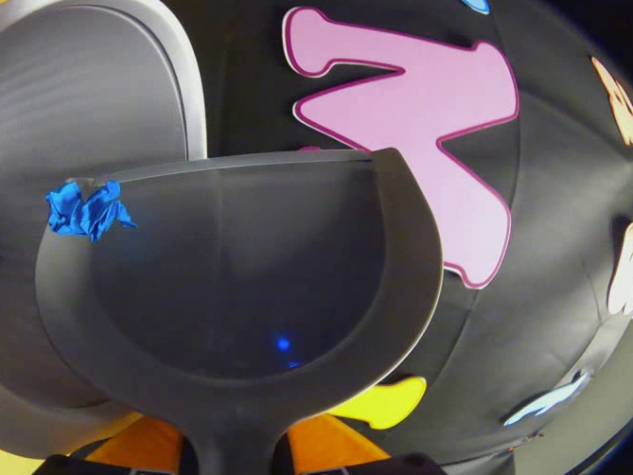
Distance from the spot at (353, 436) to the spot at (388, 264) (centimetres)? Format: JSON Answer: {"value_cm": 9.7}
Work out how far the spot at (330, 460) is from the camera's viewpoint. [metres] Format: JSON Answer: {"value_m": 0.070}
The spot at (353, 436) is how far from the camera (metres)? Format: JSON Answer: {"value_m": 0.086}
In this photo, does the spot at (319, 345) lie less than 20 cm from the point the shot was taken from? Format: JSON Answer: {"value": true}
